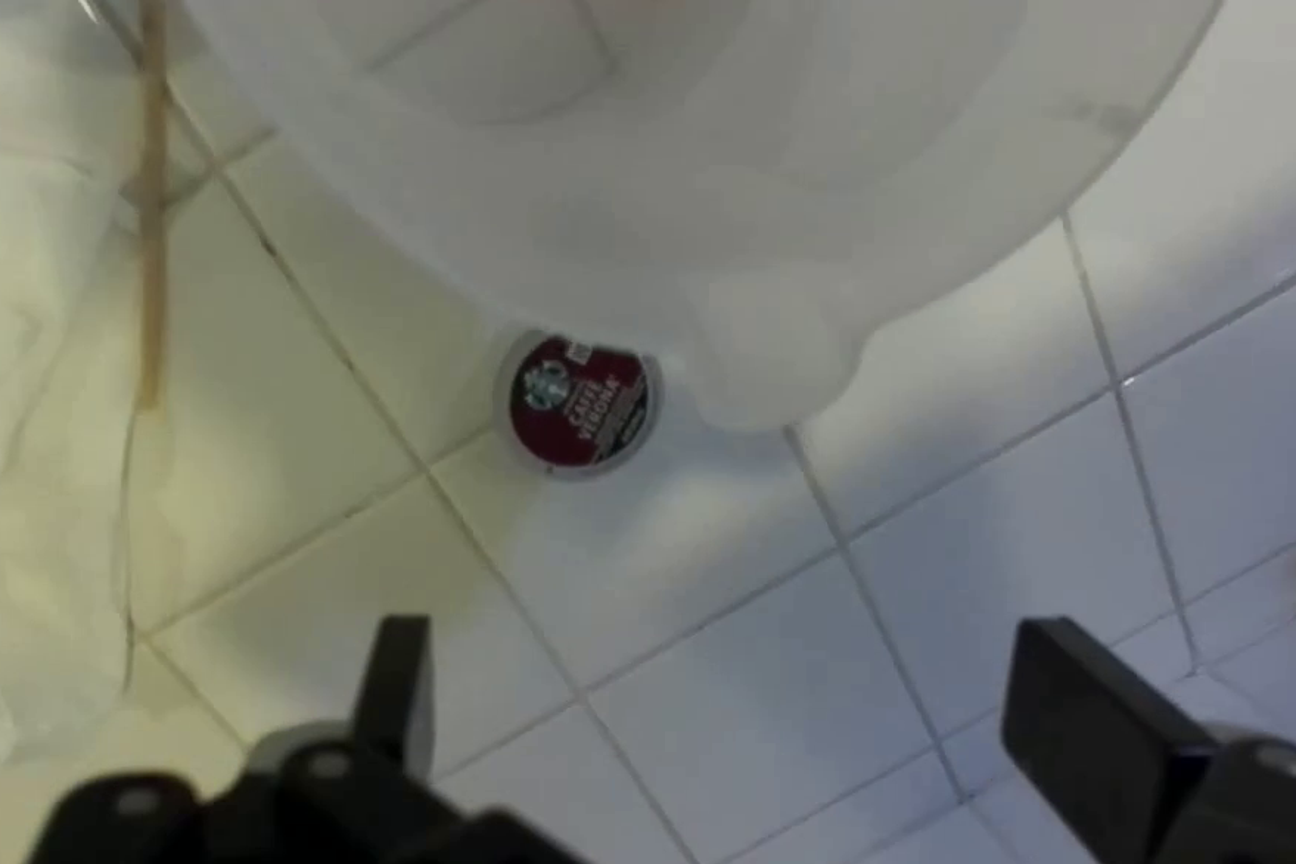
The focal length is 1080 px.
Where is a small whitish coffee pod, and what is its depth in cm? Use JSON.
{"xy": [575, 392], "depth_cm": 30.6}
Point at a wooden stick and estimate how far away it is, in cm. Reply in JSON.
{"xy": [149, 348], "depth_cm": 32.1}
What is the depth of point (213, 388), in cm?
33.2
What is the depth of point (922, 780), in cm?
45.6
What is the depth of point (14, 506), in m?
0.33
